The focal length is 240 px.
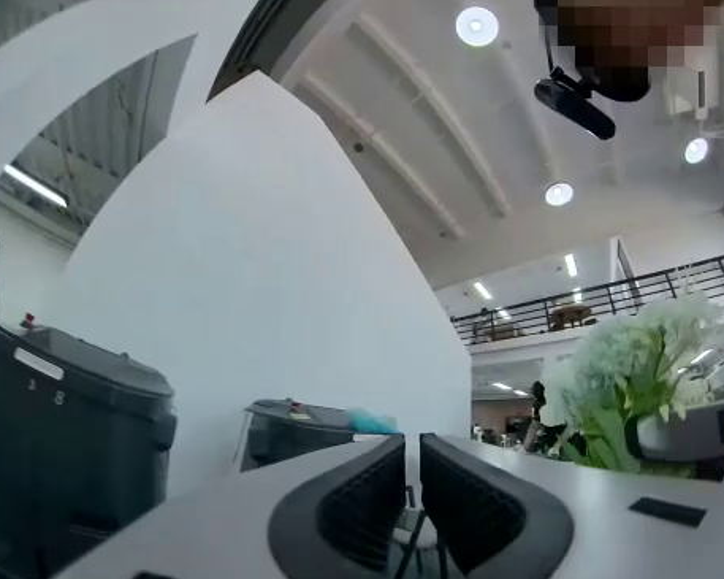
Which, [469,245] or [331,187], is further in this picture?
[469,245]

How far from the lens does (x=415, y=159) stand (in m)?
5.334

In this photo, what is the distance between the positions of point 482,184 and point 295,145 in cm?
517.2

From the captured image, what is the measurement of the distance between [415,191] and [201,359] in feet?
19.531

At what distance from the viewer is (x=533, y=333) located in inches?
176.15

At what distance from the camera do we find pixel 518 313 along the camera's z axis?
500.9 centimetres

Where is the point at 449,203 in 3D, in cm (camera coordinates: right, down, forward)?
(229.6, -239.8, 615.7)

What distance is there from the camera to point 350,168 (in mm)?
2531

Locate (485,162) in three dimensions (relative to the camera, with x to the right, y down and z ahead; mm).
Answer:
(2781, -3110, 4941)

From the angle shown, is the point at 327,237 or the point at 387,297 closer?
the point at 327,237

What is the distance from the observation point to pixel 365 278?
7.136 feet

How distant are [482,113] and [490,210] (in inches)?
104.83

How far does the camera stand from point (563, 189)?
3.434 m

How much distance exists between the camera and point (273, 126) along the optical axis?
1918 millimetres

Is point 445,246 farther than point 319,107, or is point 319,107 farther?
point 445,246

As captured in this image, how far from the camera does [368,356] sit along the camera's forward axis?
190.6 cm

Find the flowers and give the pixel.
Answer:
(636, 371)

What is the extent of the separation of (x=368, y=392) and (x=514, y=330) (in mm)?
4709
